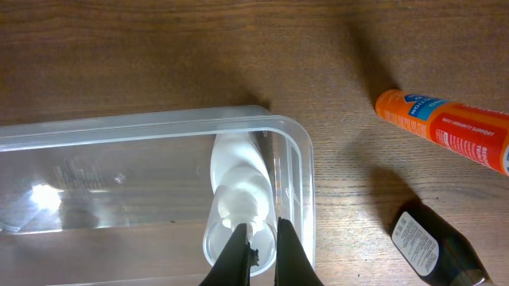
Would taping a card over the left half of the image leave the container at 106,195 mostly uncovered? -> No.
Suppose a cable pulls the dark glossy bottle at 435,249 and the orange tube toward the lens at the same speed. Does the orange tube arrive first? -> Yes.
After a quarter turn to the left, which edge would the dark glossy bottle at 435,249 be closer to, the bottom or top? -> Top.
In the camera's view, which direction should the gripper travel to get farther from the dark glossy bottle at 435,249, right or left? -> Left.
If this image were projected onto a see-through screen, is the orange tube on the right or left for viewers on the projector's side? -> Right.
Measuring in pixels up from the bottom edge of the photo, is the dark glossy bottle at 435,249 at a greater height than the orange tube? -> No.
